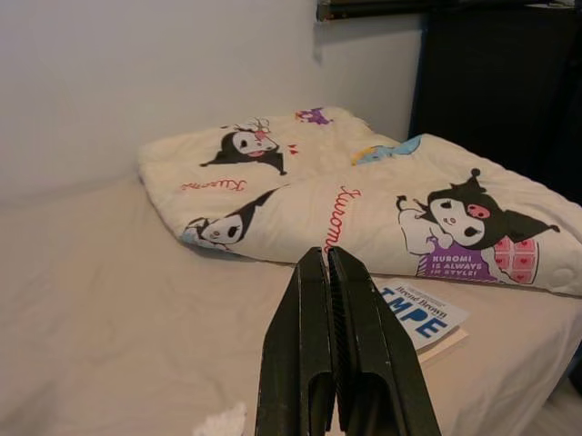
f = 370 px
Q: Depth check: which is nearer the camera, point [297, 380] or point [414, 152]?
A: point [297, 380]
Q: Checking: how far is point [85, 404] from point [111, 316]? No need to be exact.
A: 6 inches
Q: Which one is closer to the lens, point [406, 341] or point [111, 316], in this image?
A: point [406, 341]
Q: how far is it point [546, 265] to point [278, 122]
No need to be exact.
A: 29 inches
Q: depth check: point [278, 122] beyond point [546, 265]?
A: yes
